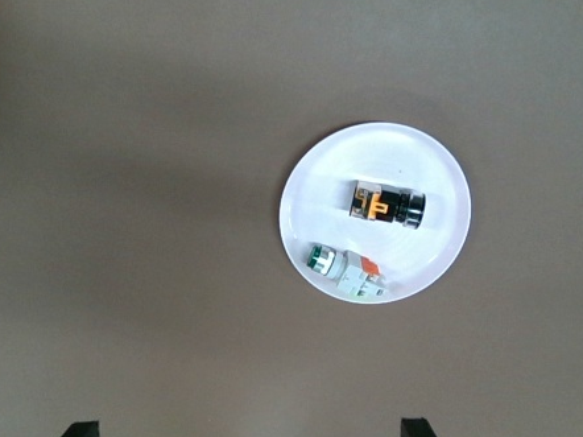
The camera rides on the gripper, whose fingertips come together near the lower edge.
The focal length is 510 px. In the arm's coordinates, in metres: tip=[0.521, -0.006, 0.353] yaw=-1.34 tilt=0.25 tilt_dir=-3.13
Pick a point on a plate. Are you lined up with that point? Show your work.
Plate: at (393, 155)
Spot straight below the gripper: (289, 177)
Error right in the image ~ 0.100 m
Error up in the image ~ 0.020 m
Image right, in the arm's axes = (cos(yaw), sin(yaw)) = (cos(-1.34), sin(-1.34)) = (0.229, -0.973)
Image up, in the arm's axes = (-sin(yaw), cos(yaw)) = (0.973, 0.229)
Move = error right * image right + error up * image up = 0.100 * (0.229, -0.973) + 0.020 * (0.973, 0.229) = (0.042, -0.093) m
New position = tip + move = (0.521, -0.006) + (0.042, -0.093) = (0.563, -0.099) m
Distance to move = sqrt(0.042**2 + (-0.093)**2) = 0.102 m
Lined up (within 0.02 m)? 0.102 >= 0.02, so no
